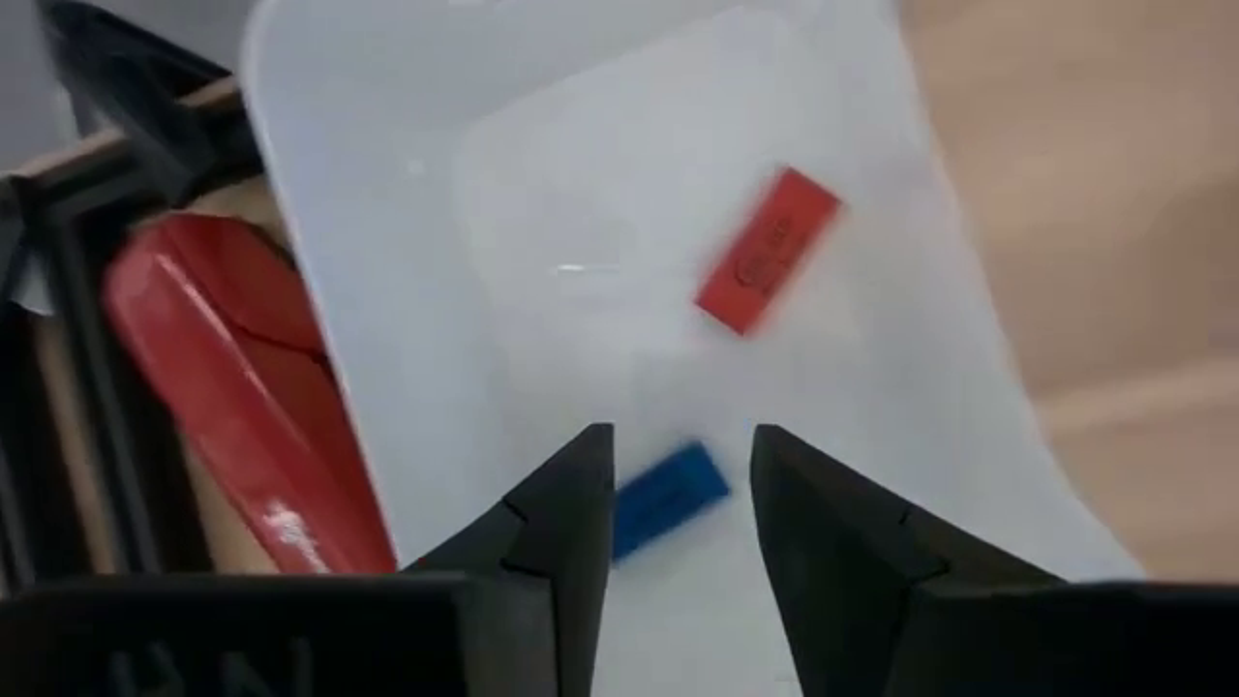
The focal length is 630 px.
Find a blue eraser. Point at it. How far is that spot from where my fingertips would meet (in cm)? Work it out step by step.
Where the fingertips would meet: at (683, 464), depth ≈ 11.0 cm
Blue eraser: at (664, 496), depth ≈ 19.2 cm
Ahead = object depth - fingertip depth = 19.2 - 11.0 = 8.2 cm
Right of the fingertips ≈ 0.2 cm
Down from the fingertips ≈ 2.4 cm
Straight-line distance = √(ahead² + right² + down²) = √(8.2² + 0.2² + 2.4²) = 8.5 cm
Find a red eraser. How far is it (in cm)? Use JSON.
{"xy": [771, 250], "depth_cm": 18.3}
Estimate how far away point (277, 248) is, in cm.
22.2
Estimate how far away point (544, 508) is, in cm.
7.5
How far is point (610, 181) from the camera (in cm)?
19.9
